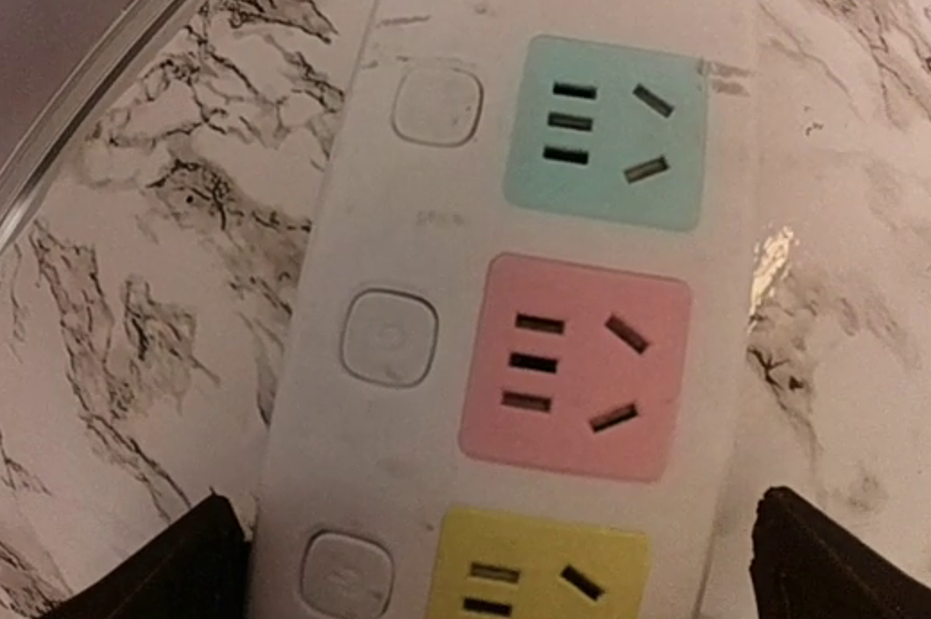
**Question:** With a tolerance of 2 cm, is the gripper pointed at the white power strip at pixel (536, 228)? (Y/N)
**Answer:** N

**Question:** tcp to the white power strip at pixel (536, 228) along the approach axis, how far
**Answer:** 2.7 cm

